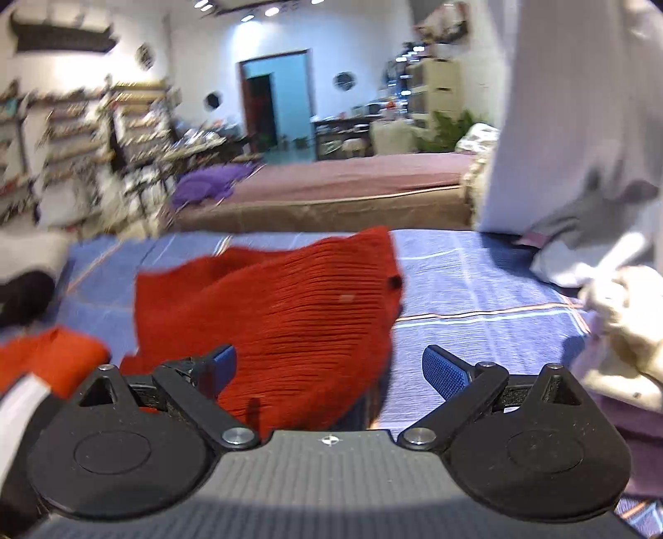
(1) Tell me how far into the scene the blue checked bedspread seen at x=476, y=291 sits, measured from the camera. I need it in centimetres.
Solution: 43 centimetres
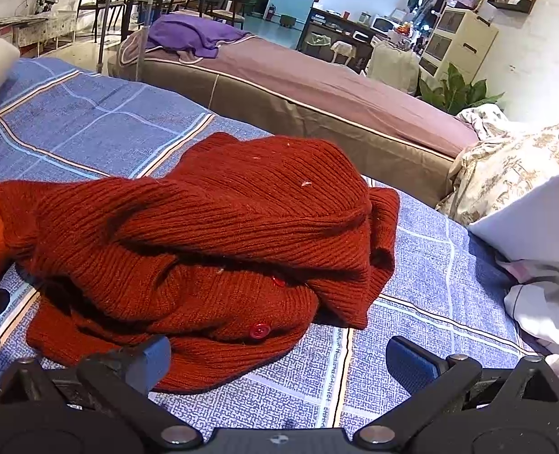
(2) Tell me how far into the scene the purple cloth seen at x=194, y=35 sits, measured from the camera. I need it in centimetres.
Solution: 97 centimetres
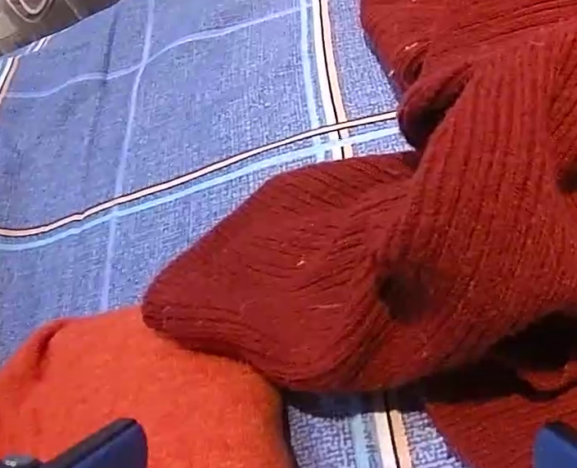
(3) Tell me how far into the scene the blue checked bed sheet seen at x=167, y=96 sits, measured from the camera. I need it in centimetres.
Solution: 49 centimetres
